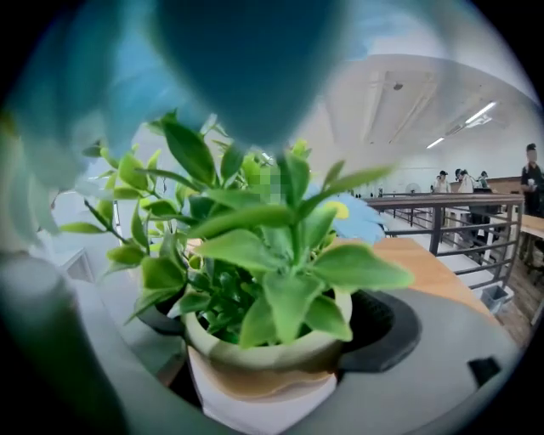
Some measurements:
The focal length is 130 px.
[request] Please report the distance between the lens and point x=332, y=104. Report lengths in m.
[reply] 2.92 meters
